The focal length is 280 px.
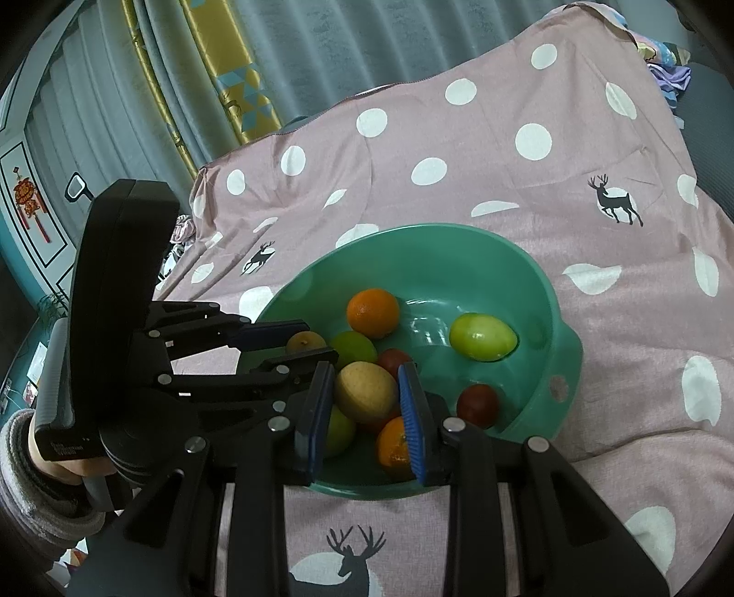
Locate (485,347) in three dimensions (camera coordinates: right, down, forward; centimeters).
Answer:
(8.1, 3.3, 18.2)

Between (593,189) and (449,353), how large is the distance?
1.150 feet

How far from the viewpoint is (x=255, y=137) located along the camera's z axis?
91.8 centimetres

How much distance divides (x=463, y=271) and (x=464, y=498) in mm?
190

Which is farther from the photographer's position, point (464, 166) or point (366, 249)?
point (464, 166)

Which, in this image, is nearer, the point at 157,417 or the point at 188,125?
the point at 157,417

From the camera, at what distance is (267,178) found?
0.61 meters

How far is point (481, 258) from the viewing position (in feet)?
0.65

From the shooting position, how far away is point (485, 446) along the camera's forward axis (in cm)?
6.5

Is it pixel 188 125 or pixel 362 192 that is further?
pixel 188 125

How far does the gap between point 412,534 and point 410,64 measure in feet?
3.67

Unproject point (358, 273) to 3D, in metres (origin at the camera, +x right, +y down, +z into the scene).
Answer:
(-0.010, -0.024, 0.253)

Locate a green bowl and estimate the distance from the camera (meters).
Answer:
(542,294), 0.135 meters

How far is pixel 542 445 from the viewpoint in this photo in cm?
6.2

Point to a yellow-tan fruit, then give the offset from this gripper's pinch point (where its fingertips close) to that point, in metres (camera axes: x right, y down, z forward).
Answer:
(367, 391), offset (-0.002, 0.000, -0.020)

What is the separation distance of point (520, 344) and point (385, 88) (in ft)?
1.95

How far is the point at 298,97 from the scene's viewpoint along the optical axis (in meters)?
0.81

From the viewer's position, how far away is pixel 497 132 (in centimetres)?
39.7

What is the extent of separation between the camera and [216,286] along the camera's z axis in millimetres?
450
